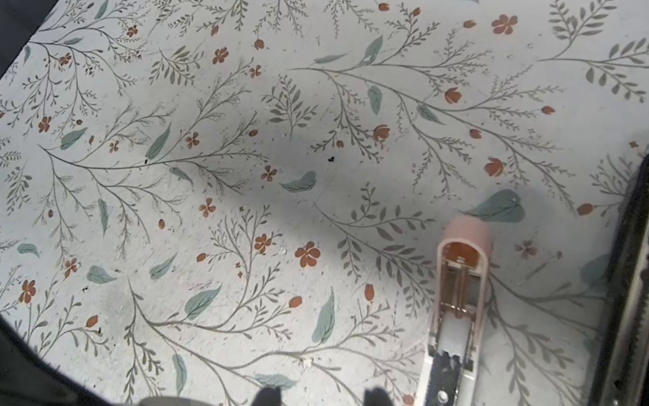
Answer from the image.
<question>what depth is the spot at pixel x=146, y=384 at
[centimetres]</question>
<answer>30.2 centimetres</answer>
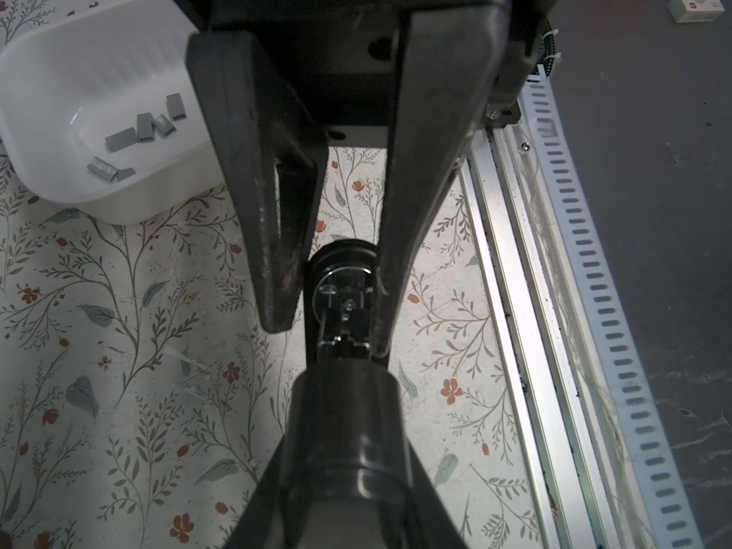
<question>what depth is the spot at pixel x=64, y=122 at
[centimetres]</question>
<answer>26.7 centimetres</answer>
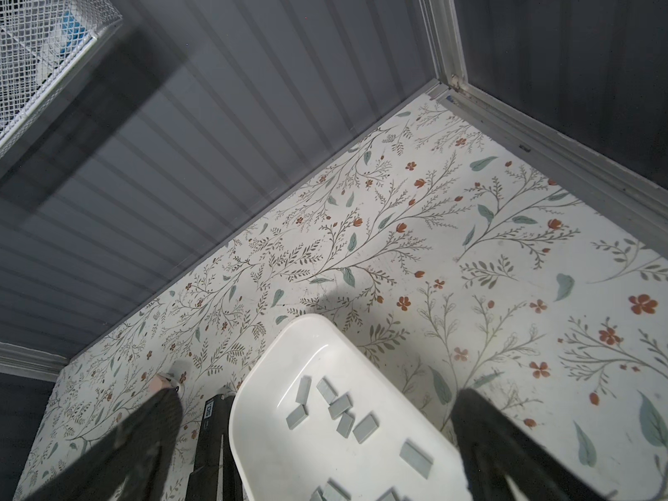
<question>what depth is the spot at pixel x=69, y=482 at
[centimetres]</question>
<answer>5.6 centimetres</answer>
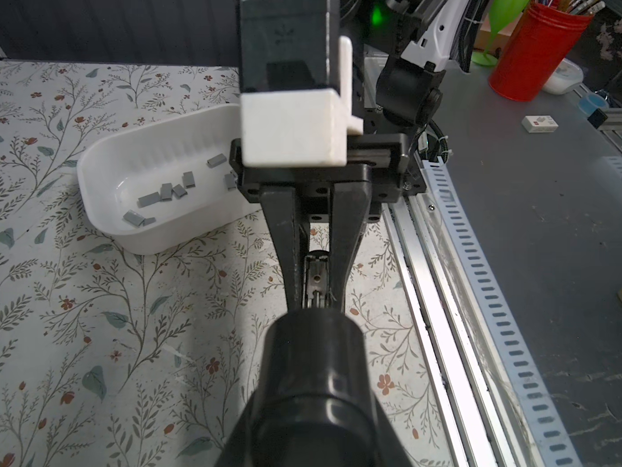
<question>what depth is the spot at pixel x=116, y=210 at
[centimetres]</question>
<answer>40.2 centimetres</answer>
